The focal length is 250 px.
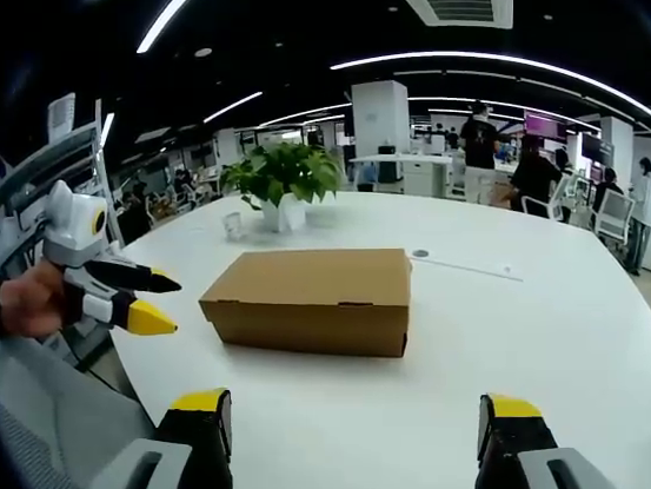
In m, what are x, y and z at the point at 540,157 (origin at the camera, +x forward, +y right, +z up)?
(1.728, 2.128, 1.012)

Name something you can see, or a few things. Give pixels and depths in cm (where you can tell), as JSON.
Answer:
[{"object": "small clear cup", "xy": [232, 225]}, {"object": "plant", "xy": [283, 172], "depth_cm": 69.6}]

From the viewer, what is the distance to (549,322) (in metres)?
0.279

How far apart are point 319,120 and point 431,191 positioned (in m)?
3.993

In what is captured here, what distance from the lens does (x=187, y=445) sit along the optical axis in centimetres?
5.2

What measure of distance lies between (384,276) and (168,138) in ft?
22.334

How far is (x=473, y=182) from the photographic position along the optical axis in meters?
2.387

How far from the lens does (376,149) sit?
513.8 cm

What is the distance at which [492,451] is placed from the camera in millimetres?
45

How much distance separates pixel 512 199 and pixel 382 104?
12.467 feet

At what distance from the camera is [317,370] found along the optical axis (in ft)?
0.972

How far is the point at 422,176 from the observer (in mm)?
2937

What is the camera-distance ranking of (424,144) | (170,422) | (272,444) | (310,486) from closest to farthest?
(170,422) → (310,486) → (272,444) → (424,144)

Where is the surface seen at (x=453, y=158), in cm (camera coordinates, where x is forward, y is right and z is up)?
(265.2, 152.6, 111.4)

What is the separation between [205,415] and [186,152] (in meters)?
6.874

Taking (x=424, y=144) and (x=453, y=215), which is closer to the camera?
(x=453, y=215)

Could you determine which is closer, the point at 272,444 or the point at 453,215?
the point at 272,444

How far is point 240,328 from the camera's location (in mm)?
337
